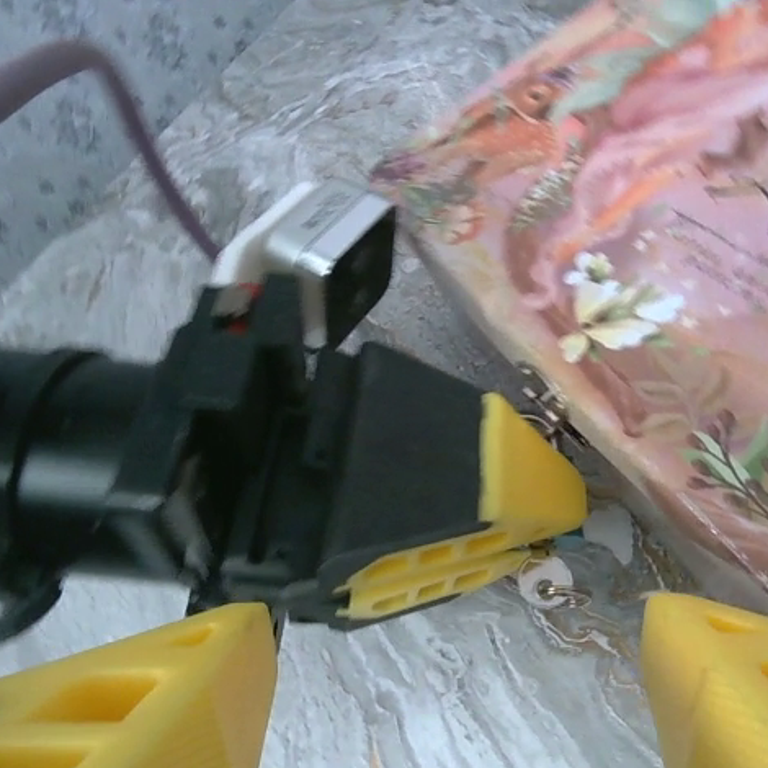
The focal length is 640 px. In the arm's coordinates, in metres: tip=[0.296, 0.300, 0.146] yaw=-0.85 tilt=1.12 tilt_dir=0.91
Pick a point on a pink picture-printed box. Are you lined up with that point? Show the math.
Pink picture-printed box: at (696, 211)
Where the gripper would land if lowered straight down: (619, 745)
Gap right in the image: about 0.058 m
Gap up in the image: about 0.114 m
Image right, in the arm's axes = (cos(yaw), sin(yaw)) = (cos(-0.85), sin(-0.85)) = (0.660, -0.751)
Image up, in the arm's axes = (-sin(yaw), cos(yaw)) = (0.751, 0.660)
Move = gap right * image right + gap up * image up = 0.058 * (0.660, -0.751) + 0.114 * (0.751, 0.660) = (0.124, 0.032) m
Goal = tip + move = (0.296, 0.300) + (0.124, 0.032) = (0.420, 0.332) m
Length of the move = sqrt(0.124^2 + 0.032^2) = 0.128 m
Lined up (within 0.02 m)? 0.128 >= 0.02, so no
